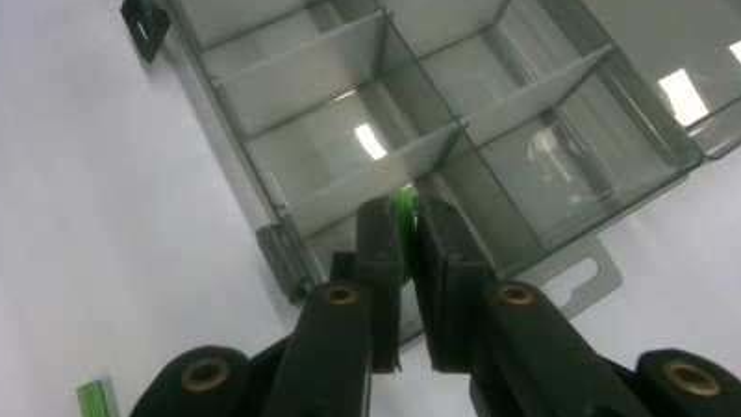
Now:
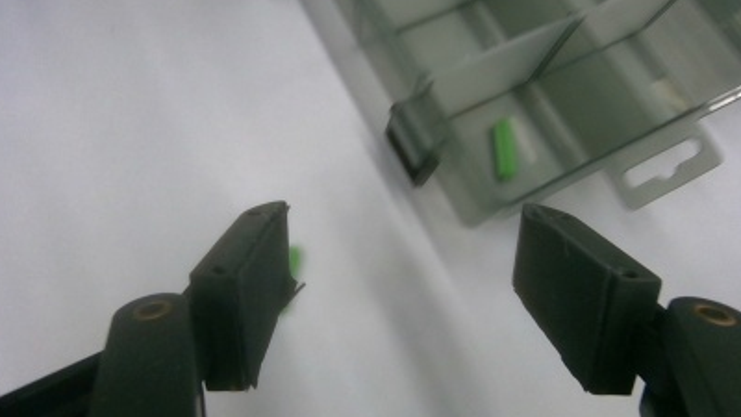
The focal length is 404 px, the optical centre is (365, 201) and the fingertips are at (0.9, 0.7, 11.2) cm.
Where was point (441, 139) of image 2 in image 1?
[301, 279]
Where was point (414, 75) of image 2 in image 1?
[269, 205]
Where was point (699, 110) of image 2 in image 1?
[599, 226]
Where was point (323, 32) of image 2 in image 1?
[206, 123]
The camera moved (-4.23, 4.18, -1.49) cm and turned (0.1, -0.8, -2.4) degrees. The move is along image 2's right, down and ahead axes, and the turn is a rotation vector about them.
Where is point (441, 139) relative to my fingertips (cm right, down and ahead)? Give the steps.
Same point in image 1: (301, 279)
Lens distortion: small
Without the rotation = (301, 279) rotated by (-0.1, 0.8, 2.4) degrees = (304, 277)
Disparity in y = 277 - 139 = 138 px
Pixels from centre = 277 - 201 = 76 px
Depth = (focal length * move down - pixels from centre * move ahead) / disparity = (404 * 4.18 - 76 * (-1.49)) / 138 = (1688.72 - (-113.24)) / 138 = 1801.96 / 138 = 13.1 cm
Right of the camera = (x - centre x) * depth / focal length = (441 - 365) * 13.1 / 404 = 2.5 cm
Down from the camera = (y - centre y) * depth / focal length = (139 - 201) * 13.1 / 404 = -2.0 cm
From the fingertips = (right, down, depth) - fingertips = (2.5, -2.0, 13.1) - (0.9, 0.7, 11.2) = (1.6, -2.7, 1.9) cm
Between the fingers? no
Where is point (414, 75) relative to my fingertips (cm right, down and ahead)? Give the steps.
Same point in image 1: (269, 205)
Lens distortion: small
Without the rotation = (269, 205) rotated by (-0.1, 0.8, 2.4) degrees = (275, 202)
Disparity in x = 275 - 414 = -139 px
Pixels from centre = 275 - 365 = -90 px
Depth = (focal length * move right - pixels from centre * move ahead) / disparity = (404 * (-4.23) - (-90) * (-1.49)) / (-139) = (-1708.92 - 134.1) / (-139) = -1843.02 / (-139) = 13.3 cm
Right of the camera = (x - centre x) * depth / focal length = (414 - 365) * 13.3 / 404 = 1.6 cm
Down from the camera = (y - centre y) * depth / focal length = (75 - 201) * 13.3 / 404 = -4.1 cm
From the fingertips = (right, down, depth) - fingertips = (1.6, -4.1, 13.3) - (0.9, 0.7, 11.2) = (0.7, -4.8, 2.1) cm
Between the fingers? no
